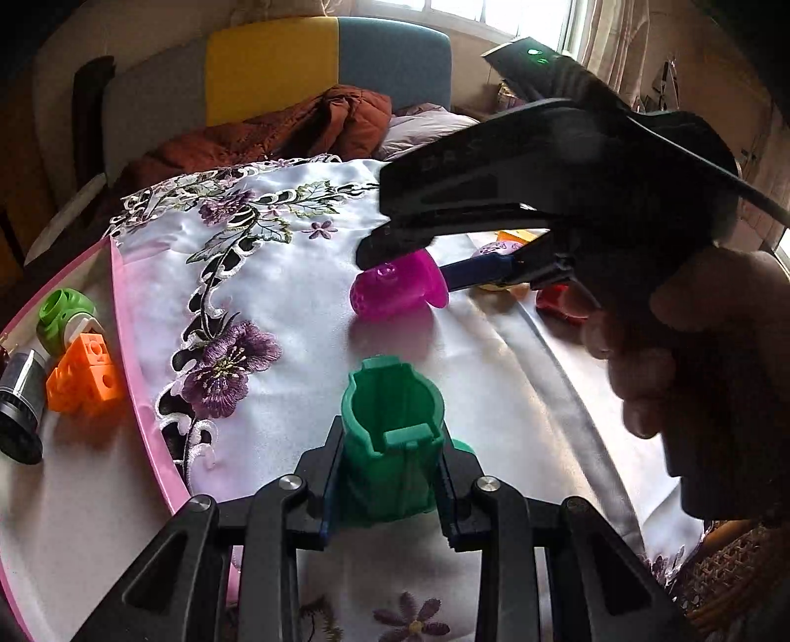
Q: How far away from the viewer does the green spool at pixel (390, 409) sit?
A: About 10.2 cm.
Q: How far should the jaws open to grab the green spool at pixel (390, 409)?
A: About 2.8 cm.
